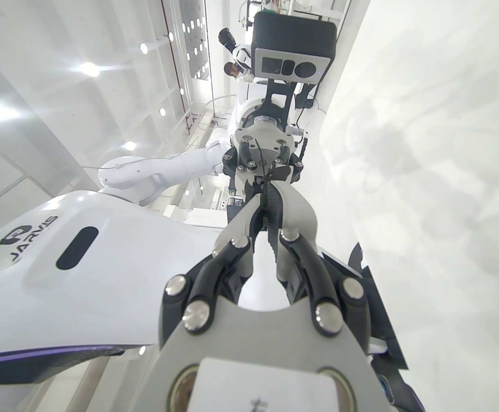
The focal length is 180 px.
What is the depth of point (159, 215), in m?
0.395
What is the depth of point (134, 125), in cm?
462.2
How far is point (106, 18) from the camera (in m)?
3.621
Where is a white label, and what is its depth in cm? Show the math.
Pixel: (226, 385)
Edge pixels: (194, 384), (335, 384)
Size in pixels = 335 - 194 = 141 px
Actual size: about 3.5 cm
Distance from the camera = focal length * actual size / size in pixels = 180 * 3.5 / 141 = 4.5 cm
